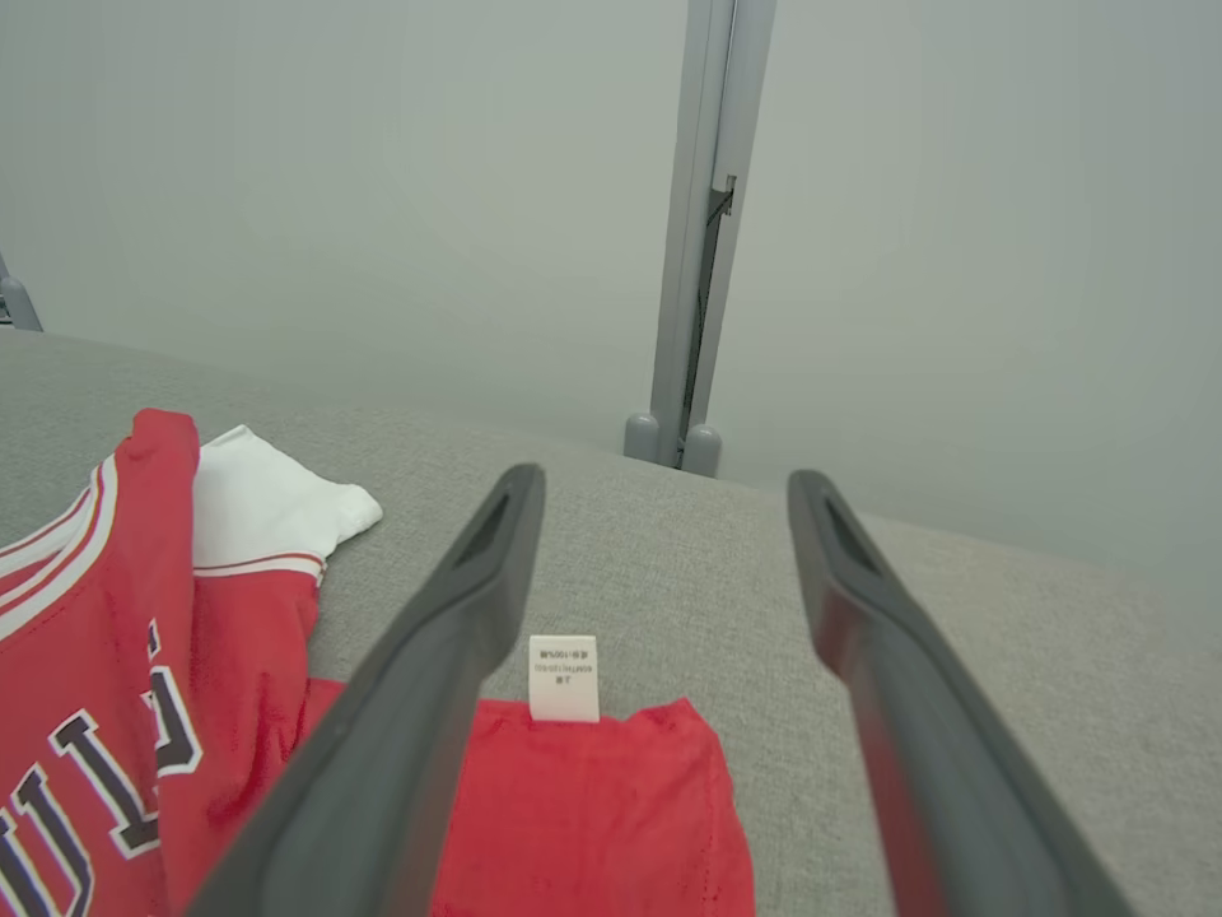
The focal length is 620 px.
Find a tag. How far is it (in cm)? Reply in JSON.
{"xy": [564, 679], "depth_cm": 22.5}
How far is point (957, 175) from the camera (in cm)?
50.0
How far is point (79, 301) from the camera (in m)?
0.84
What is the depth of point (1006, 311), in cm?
54.2
